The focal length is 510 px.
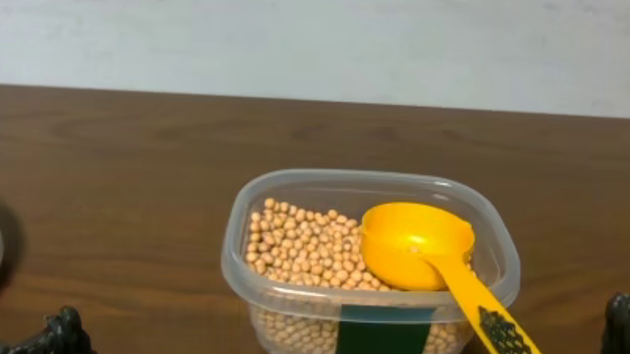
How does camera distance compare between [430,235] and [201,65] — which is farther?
[201,65]

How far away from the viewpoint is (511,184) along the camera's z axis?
19.07 inches

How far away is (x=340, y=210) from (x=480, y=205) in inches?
3.50

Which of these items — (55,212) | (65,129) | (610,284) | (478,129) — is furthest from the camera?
(478,129)

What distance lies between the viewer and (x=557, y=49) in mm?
606

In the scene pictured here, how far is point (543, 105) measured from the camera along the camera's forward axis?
0.64m

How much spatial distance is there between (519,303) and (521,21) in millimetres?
378

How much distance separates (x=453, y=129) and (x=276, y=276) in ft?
1.23

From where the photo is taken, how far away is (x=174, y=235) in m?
0.39

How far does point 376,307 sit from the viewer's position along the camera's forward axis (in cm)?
24.0

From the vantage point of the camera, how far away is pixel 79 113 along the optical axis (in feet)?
1.82

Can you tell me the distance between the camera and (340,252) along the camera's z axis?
1.002ft

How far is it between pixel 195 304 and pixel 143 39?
1.194 feet

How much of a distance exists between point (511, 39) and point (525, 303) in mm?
368

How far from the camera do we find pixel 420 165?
50.7cm

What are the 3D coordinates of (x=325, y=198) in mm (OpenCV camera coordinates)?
(7, 14, 333)

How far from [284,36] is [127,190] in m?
0.26

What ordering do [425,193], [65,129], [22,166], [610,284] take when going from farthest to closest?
[65,129] → [22,166] → [610,284] → [425,193]

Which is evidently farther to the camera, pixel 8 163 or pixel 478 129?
pixel 478 129

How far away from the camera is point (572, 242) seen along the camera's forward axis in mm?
408

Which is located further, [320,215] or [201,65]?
[201,65]

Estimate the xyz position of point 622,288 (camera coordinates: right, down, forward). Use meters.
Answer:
(0.226, 0.082, 0.361)

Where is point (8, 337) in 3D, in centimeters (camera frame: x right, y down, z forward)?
(-17.6, 9.3, 29.8)
